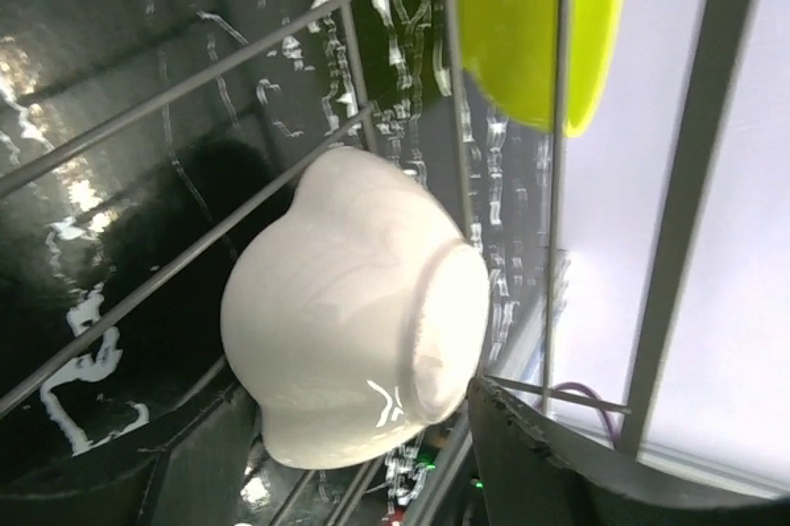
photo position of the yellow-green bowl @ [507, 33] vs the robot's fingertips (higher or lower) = higher
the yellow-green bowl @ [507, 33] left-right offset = right: 0.06 meters
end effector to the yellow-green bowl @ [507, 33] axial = 0.14 meters
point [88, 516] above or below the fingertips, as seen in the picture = below
